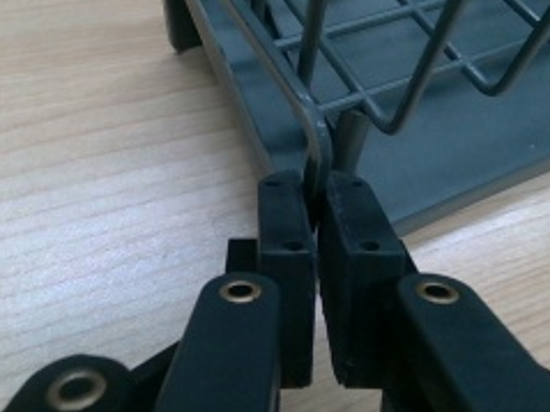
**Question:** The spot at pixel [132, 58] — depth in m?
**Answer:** 0.168 metres

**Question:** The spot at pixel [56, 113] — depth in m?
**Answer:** 0.154 metres

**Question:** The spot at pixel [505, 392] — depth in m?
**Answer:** 0.054 metres

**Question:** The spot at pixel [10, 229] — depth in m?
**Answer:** 0.135 metres

